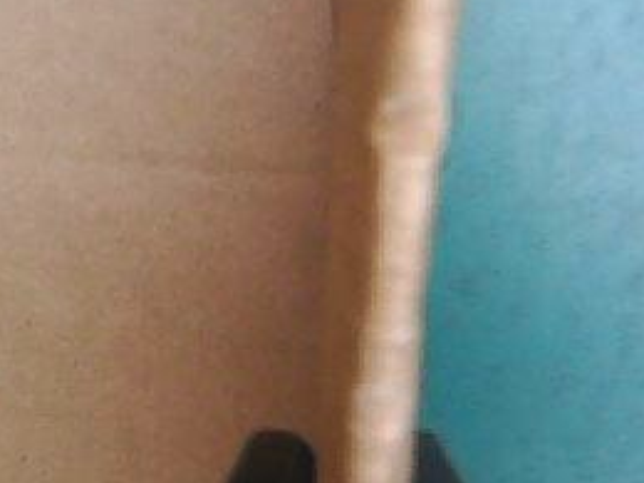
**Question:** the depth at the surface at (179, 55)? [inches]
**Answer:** 6.2 inches

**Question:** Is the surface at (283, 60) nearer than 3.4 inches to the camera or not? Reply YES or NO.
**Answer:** NO

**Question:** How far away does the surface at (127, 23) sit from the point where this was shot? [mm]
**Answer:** 156 millimetres

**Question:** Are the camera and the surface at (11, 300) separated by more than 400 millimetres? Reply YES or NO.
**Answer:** NO

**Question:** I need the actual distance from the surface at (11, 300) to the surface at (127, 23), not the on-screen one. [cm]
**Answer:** 4.0 centimetres

